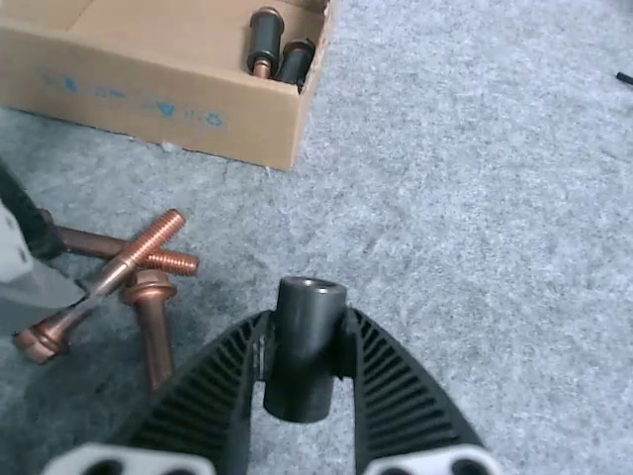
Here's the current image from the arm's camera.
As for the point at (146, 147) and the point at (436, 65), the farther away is the point at (436, 65).
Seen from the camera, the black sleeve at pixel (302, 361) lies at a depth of 12.1 cm.
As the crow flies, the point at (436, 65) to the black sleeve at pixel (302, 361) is 23.9 cm.
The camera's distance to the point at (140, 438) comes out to 7.6 cm.
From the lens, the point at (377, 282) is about 20.2 cm away.
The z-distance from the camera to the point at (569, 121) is 28.0 cm.
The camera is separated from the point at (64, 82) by 20.3 cm.
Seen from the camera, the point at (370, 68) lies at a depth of 28.3 cm.
